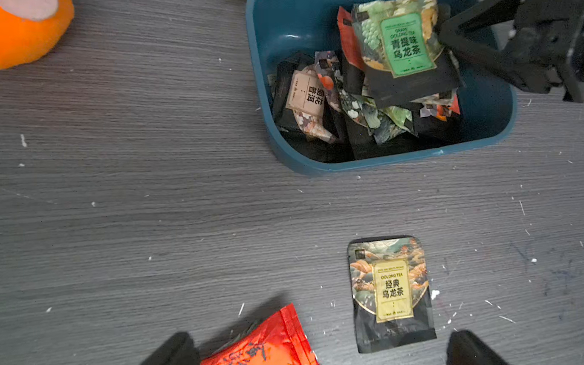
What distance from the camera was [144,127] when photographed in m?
0.255

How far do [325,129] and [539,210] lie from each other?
282 millimetres

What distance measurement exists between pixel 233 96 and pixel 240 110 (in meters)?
0.014

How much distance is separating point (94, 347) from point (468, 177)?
37.0 cm

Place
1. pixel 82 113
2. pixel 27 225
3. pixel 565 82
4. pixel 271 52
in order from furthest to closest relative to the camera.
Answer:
pixel 271 52, pixel 82 113, pixel 27 225, pixel 565 82

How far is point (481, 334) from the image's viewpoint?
0.269m

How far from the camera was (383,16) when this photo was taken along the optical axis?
0.754 ft

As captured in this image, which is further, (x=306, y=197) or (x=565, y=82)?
(x=306, y=197)

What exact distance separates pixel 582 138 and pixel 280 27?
0.422 m

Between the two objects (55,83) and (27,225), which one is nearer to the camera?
(27,225)

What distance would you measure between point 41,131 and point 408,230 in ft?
1.065

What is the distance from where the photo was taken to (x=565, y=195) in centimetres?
33.0

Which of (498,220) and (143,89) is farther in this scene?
(498,220)

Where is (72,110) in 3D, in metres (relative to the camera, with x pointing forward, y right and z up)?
(0.248, -0.176, 0.054)

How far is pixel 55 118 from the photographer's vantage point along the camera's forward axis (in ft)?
0.801

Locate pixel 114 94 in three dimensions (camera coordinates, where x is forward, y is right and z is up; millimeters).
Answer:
(256, -149, 69)

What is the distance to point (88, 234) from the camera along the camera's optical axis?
0.754 feet

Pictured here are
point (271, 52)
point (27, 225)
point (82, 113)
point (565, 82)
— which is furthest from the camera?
point (271, 52)

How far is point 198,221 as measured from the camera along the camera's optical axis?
9.67 inches

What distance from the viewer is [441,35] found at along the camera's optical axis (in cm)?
21.4

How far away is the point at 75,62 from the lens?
0.257 meters

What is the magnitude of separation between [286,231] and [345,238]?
56 mm

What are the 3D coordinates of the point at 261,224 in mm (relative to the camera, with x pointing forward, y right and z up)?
(255, -25, -35)
